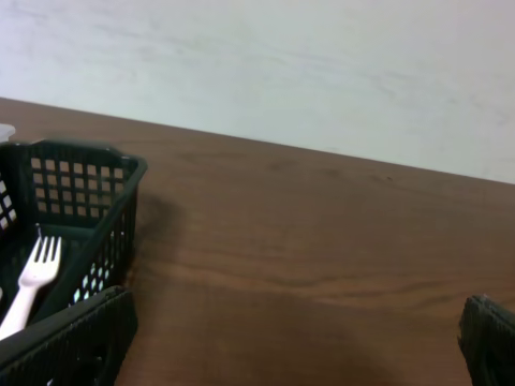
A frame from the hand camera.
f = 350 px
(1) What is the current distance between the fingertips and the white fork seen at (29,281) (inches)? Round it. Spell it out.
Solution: eleven inches
